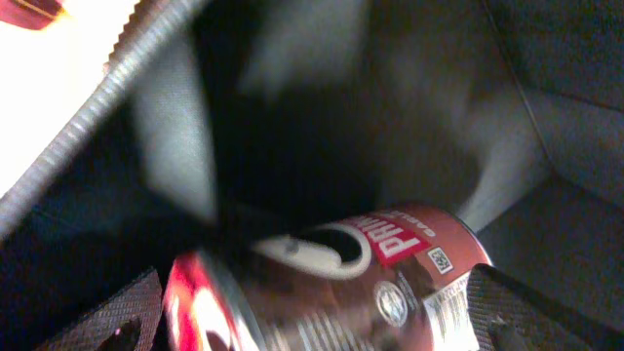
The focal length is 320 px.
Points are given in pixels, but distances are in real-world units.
<question>Let me check the distance from the spot at (249, 29) to the spot at (188, 110).</question>
<answer>36mm</answer>
<question>Could you estimate how far the spot at (121, 186) is from the camera?</question>
<answer>121mm</answer>
<question>Checking: how far is the spot at (433, 329) from my camera right now?</question>
<answer>94mm</answer>
<question>Which of the spot at (576, 150) and the spot at (249, 29) is at the greater distance from the camera?</question>
<answer>the spot at (576, 150)</answer>
<question>Which is the more distant of the spot at (420, 87) and the spot at (122, 40)?</question>
<answer>the spot at (420, 87)</answer>
<question>Can you tell how far the spot at (188, 110) is from the camera?</question>
<answer>114mm</answer>
